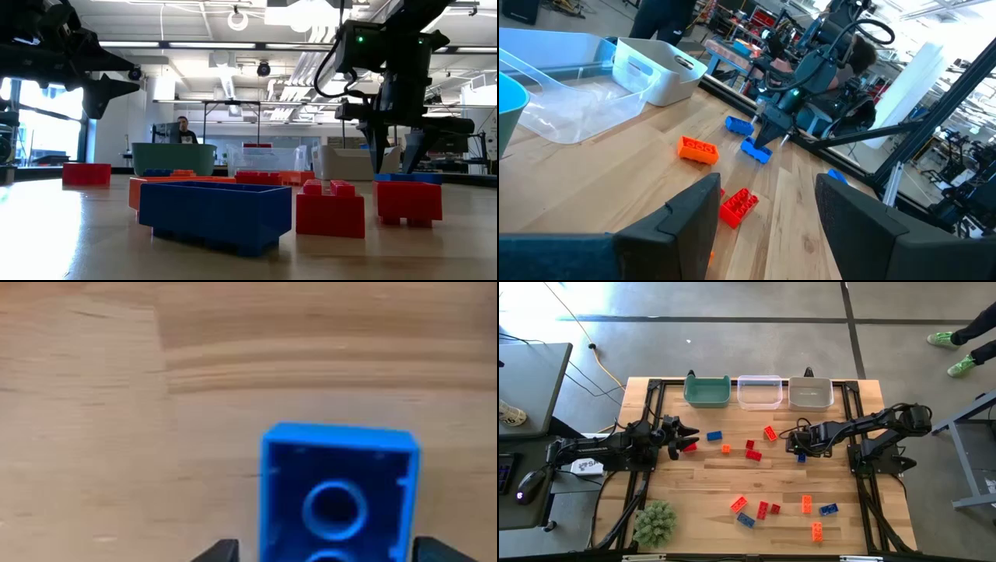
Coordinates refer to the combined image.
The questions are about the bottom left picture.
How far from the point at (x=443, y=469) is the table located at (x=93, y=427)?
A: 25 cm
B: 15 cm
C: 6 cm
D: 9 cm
D
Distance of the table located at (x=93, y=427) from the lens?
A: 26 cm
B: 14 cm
B
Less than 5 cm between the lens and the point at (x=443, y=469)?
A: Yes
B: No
B
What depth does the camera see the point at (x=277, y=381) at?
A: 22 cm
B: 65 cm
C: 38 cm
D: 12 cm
D
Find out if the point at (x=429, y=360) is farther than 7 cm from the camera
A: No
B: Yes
B
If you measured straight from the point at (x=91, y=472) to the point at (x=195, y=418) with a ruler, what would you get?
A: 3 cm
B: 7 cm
A
